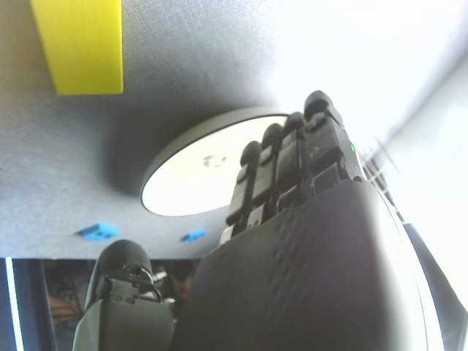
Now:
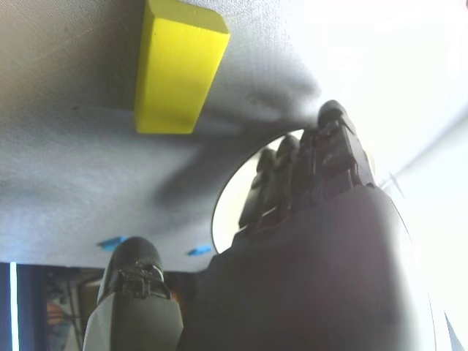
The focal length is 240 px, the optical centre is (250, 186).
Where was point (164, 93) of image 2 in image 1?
[69, 42]
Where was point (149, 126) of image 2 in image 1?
[69, 86]
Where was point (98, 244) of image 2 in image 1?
[77, 233]
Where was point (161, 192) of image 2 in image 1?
[124, 171]
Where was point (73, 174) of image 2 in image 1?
[16, 154]
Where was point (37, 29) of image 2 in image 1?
out of view
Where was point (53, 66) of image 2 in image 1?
out of view
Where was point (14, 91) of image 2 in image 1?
out of view
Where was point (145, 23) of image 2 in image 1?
out of view
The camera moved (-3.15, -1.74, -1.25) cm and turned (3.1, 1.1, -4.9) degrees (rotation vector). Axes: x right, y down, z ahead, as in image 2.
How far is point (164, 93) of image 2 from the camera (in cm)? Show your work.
Same point in image 1: (69, 42)
Lens distortion: small
Corrected for the turn = (69, 42) rotated by (-3.1, -1.1, 4.9) degrees = (80, 43)
Parallax in x = 80 - 164 = -84 px
Pixels from centre = 80 - 250 = -170 px
Depth = (focal length * move right - pixels from centre * move ahead) / parallax = (240 * (-3.15) - (-170) * (-1.25)) / (-84) = (-756 - 212.5) / (-84) = -968.5 / (-84) = 11.5 cm
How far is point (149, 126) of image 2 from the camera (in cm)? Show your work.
Same point in image 1: (69, 86)
Lens distortion: small
Corrected for the turn = (69, 86) rotated by (-3.1, -1.1, 4.9) degrees = (75, 85)
Parallax in x = 75 - 149 = -74 px
Pixels from centre = 75 - 250 = -175 px
Depth = (focal length * move right - pixels from centre * move ahead) / parallax = (240 * (-3.15) - (-175) * (-1.25)) / (-74) = (-756 - 218.75) / (-74) = -974.75 / (-74) = 13.2 cm
